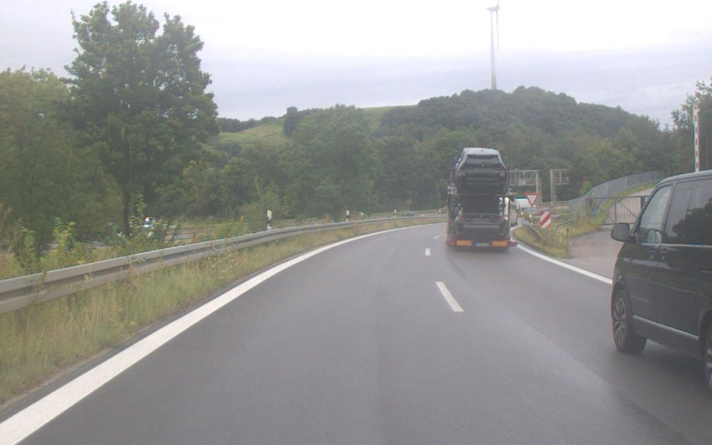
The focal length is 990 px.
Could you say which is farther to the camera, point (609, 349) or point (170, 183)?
point (170, 183)

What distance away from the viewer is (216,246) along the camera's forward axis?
21.0 m

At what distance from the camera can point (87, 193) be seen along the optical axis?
6661 centimetres

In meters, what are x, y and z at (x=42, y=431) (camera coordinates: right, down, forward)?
(-2.13, 1.35, 6.74)

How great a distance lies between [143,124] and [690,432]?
30.7 metres

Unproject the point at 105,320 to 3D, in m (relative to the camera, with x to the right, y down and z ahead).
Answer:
(-2.95, 1.10, 11.67)

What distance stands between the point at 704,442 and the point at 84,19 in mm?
34161

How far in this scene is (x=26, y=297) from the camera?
9959 millimetres

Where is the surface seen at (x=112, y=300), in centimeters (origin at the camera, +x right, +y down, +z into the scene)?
(-307, 94, 1248)

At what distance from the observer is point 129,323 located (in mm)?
11633

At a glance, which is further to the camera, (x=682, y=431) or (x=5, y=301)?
(x=5, y=301)

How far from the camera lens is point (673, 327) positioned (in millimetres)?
9545

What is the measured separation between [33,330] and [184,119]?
28.9 m

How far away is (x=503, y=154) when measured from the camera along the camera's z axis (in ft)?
116

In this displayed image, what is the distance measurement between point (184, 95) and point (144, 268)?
81.5ft

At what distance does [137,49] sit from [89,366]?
27566 millimetres

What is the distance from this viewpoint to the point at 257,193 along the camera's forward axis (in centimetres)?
3224

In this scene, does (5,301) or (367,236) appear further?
(367,236)

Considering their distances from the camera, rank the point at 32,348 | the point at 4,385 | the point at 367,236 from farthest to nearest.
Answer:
the point at 367,236, the point at 32,348, the point at 4,385

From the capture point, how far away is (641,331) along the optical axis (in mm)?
10473

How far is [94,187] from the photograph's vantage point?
74.8 m

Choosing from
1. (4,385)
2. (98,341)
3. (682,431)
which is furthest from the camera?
(98,341)

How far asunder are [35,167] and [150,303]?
55.4 meters
